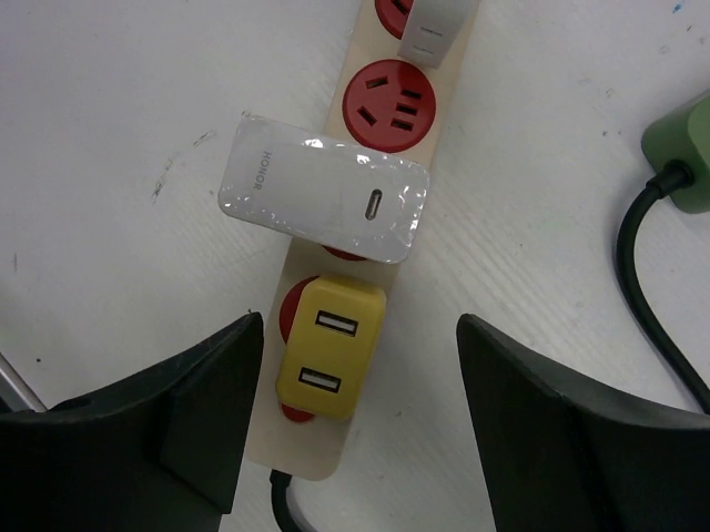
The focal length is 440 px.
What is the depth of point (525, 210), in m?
0.20
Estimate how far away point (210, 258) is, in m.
0.20
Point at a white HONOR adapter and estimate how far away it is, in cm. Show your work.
Position in the image: (346, 196)
Opposite edges: (227, 163), (419, 218)
Size in pixels = √((419 - 227)² + (218 - 163)²) = 200 px
Actual size ≈ 5.3 cm
Distance from the camera = focal length · actual size / size in pixels = 440 · 5.3 / 200 = 11.7 cm
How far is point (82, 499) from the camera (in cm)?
6.0
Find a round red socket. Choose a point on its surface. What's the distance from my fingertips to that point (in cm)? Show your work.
Where the fingertips would meet: pixel (359, 325), depth ≈ 14.9 cm
Round red socket: pixel (388, 100), depth ≈ 16.7 cm
Ahead = object depth - fingertip depth = 16.7 - 14.9 = 1.8 cm
Right of the fingertips ≈ 1.1 cm
Down from the fingertips ≈ -8.4 cm
Straight-line distance = √(ahead² + right² + down²) = √(1.8² + 1.1² + (-8.4)²) = 8.7 cm
